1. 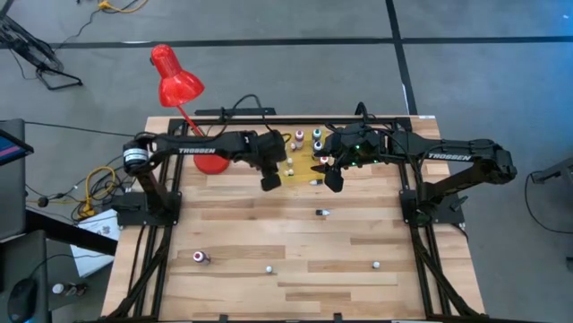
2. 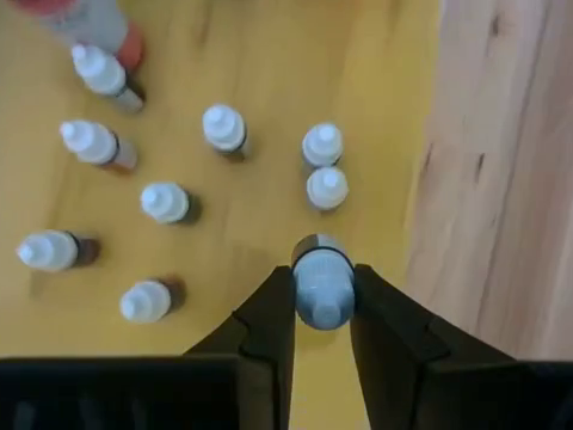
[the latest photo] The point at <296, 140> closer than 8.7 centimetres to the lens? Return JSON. {"result": false}
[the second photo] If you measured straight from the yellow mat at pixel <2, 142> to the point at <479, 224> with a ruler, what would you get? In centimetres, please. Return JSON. {"result_cm": 25.7}
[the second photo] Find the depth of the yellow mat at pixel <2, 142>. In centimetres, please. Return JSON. {"result_cm": 21.1}
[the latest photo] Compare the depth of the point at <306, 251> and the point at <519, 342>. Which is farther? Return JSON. {"result": "point at <519, 342>"}
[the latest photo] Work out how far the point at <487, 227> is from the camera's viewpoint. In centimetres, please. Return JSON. {"result_cm": 19.4}
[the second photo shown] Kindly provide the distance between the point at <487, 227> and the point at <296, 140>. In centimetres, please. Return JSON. {"result_cm": 10.7}
